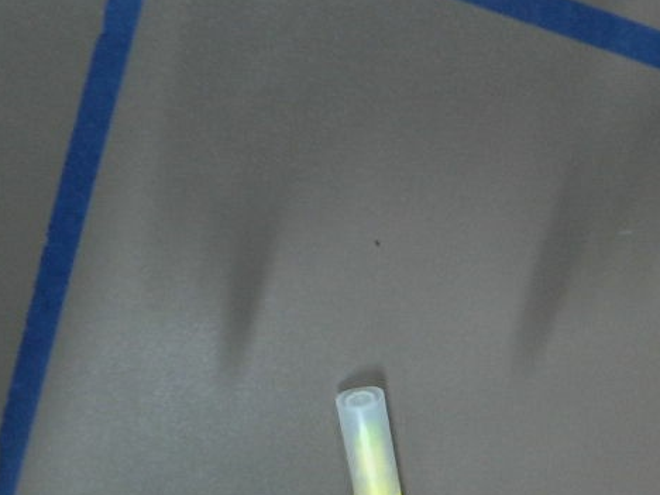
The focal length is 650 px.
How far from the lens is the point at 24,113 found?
0.19 meters

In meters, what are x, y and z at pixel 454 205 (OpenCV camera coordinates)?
(0.038, -0.013, 0.201)

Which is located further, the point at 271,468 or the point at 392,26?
the point at 271,468

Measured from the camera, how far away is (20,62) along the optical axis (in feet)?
0.60

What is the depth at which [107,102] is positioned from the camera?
187 millimetres

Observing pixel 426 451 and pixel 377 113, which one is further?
pixel 426 451

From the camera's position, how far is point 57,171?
0.625 feet

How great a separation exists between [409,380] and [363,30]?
0.360 feet

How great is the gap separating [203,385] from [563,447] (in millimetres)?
123

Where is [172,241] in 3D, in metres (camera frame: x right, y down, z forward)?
(-0.048, -0.002, 0.198)

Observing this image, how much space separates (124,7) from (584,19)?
0.13 meters

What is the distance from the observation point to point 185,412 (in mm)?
210

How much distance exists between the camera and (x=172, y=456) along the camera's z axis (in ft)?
0.70

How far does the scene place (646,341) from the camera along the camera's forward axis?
8.48 inches

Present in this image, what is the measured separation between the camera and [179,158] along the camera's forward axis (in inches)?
7.58

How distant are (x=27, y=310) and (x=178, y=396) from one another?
0.06 metres

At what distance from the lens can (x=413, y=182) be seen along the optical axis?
0.652ft

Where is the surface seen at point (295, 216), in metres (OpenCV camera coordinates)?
(-0.011, -0.009, 0.199)

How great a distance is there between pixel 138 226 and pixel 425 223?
0.287 ft

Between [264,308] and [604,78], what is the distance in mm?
122
